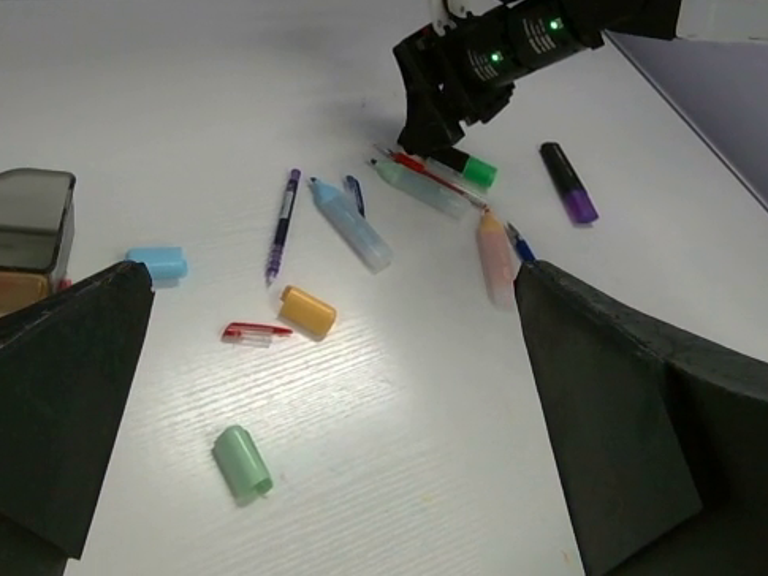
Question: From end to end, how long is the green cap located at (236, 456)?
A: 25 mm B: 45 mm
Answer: B

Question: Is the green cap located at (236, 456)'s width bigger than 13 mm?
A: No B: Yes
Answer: B

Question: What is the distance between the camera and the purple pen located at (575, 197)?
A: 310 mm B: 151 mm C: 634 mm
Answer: C

